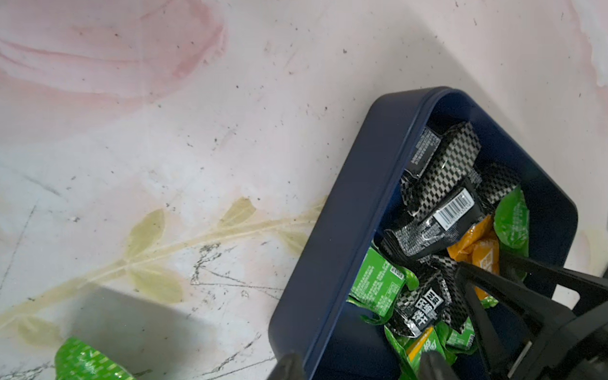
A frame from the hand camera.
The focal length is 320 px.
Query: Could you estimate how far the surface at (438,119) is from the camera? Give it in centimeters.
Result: 20.9 centimeters
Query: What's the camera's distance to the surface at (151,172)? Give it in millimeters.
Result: 180 millimeters
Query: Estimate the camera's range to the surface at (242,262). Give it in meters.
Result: 0.202 meters
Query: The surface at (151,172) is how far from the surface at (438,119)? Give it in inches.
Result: 6.8 inches
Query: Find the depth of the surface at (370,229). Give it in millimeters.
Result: 162 millimeters
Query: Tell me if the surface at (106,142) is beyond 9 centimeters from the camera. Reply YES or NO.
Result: YES
